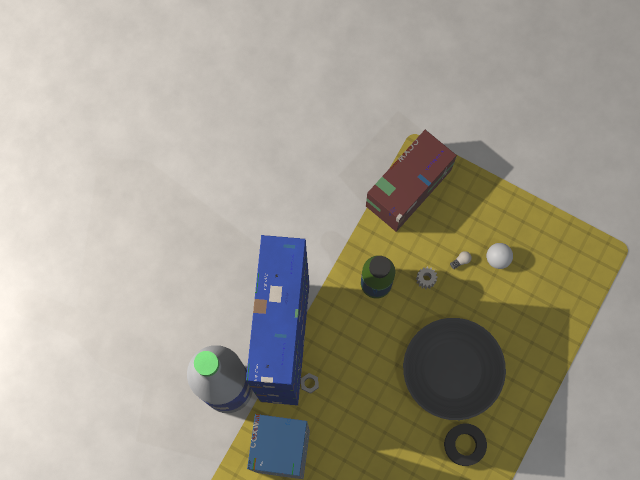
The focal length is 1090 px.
Who is nearer to the camera, the box @ <279, 320> or point <344, 234>? Answer: box @ <279, 320>
How far apart are the ball @ <499, 255> and the plate @ <454, 369> in real space, point to point (m)? A rough figure will do. Just the number. Answer: 0.2
How far does the camera sit from the ball @ <499, 255> (m)? A rough figure will do. Just the number. Answer: 1.6
distance from the box @ <279, 320> to point <234, 407> (m)? A rough figure will do. Just the number. Answer: 0.3
